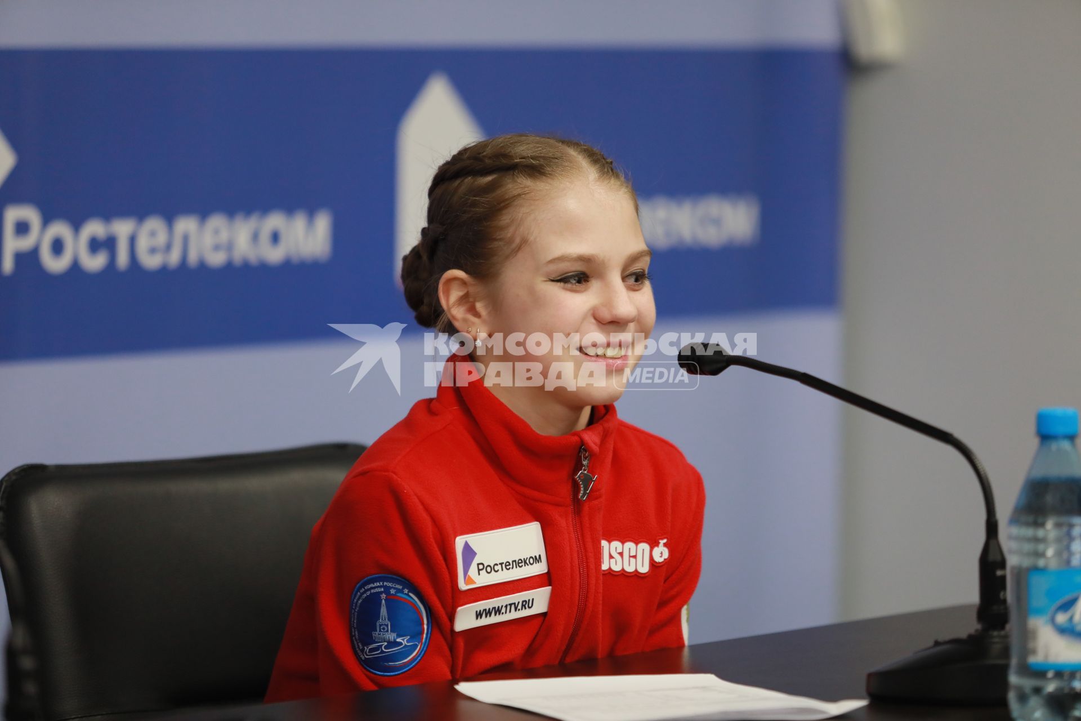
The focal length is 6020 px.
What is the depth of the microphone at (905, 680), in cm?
481.3
